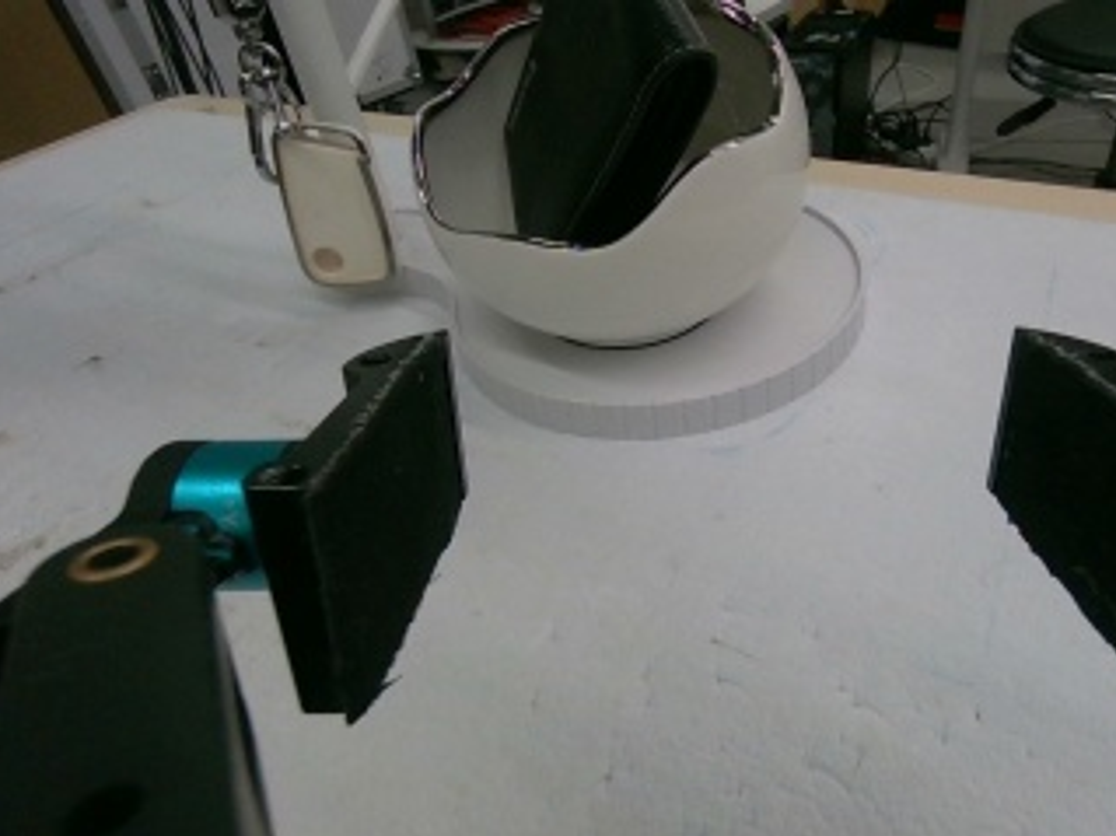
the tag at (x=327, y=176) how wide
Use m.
Around 0.037 m
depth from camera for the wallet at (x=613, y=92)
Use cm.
Around 20.1 cm
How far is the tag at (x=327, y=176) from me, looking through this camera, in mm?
Around 302 mm
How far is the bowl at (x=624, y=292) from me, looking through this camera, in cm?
Around 22.7 cm
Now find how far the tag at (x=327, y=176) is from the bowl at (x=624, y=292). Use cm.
Around 15.5 cm
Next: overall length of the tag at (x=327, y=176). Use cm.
Around 6.4 cm
